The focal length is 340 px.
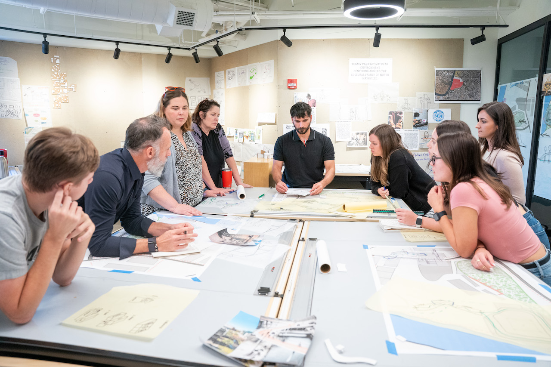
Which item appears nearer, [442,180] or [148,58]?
[442,180]

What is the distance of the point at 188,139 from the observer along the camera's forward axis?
264 centimetres

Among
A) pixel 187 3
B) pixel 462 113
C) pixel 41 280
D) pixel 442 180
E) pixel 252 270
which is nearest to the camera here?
pixel 41 280

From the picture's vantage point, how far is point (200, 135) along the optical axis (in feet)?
10.2

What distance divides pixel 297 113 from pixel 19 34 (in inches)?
163

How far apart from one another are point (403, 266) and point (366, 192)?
1.51 m

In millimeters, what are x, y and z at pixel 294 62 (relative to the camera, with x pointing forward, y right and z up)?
(4883, 272, 1725)

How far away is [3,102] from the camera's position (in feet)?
15.4

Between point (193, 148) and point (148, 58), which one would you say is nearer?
point (193, 148)

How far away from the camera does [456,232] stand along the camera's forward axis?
1513 millimetres

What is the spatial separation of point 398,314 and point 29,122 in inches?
219

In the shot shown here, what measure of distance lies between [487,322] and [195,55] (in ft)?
16.7

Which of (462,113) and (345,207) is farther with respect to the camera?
(462,113)

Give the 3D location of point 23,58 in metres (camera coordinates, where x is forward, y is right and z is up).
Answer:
(4.77, -3.49, 1.74)

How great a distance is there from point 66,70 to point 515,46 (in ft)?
19.9

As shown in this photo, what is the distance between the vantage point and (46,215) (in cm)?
111

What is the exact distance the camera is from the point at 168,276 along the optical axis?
1337 millimetres

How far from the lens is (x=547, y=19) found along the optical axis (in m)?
3.57

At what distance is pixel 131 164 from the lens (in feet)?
5.39

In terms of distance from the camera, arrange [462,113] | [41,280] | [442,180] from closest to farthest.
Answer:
[41,280]
[442,180]
[462,113]

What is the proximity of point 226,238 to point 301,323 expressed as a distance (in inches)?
31.8

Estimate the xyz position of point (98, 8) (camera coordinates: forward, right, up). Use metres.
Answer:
(3.34, -1.72, 1.70)

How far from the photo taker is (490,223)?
1498 millimetres
